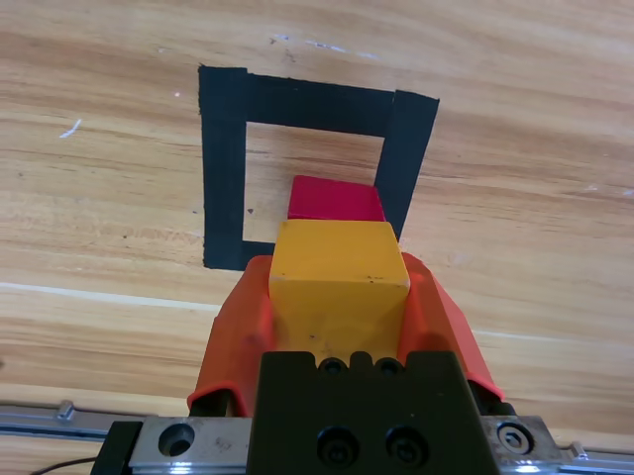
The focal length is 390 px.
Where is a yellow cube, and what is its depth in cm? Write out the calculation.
Position in the image: (338, 281)
Edge pixels: (269, 289), (407, 292)
Apparent size = √((407 − 269)² + (292 − 289)²) = 138 px
Physical size ≈ 4.1 cm
Distance from the camera = focal length × physical size ÷ apparent size = 390 × 4.1 ÷ 138 = 11.6 cm
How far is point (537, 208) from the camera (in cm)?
19.4
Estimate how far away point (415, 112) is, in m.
0.17
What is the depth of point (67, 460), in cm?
32.0
